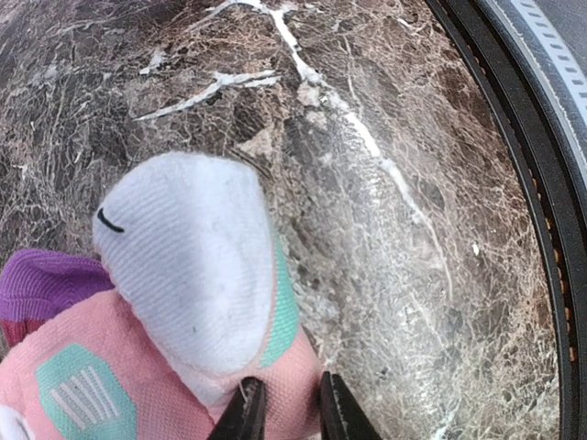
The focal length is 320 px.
Query: Report the horizontal and vertical correction that brings the gripper in line with the black rail located at (541, 182). I need it in inches. Number only. Positive means right and up.
Result: +5.4, +2.1
Query: Is the salmon-pink sock located at (100, 367) positioned less than 2 in from the arm's fingertips?
Result: No
Query: How far from the camera would you say the black rail located at (541, 182) is in inches? Number only.
Result: 5.2
